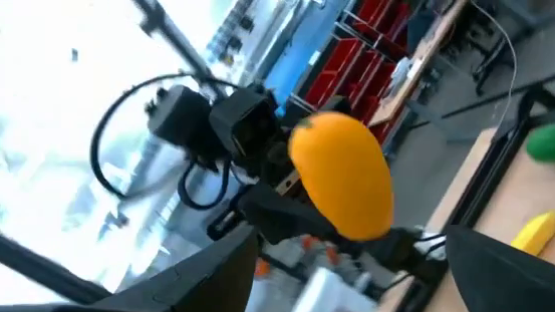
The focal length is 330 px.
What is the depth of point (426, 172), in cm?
329.2
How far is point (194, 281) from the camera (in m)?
0.067
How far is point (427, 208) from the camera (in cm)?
281.9
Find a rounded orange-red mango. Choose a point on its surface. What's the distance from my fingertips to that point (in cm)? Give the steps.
Where the fingertips would meet: at (351, 238), depth: about 10.9 cm
Rounded orange-red mango: at (334, 148), depth: about 19.0 cm
Ahead = object depth - fingertip depth = 19.0 - 10.9 = 8.1 cm
Right of the fingertips: about -0.2 cm
Down from the fingertips: about -3.8 cm
Total distance = sqrt(ahead^2 + right^2 + down^2) = sqrt(8.1^2 + (-0.2)^2 + (-3.8)^2) = 8.9 cm
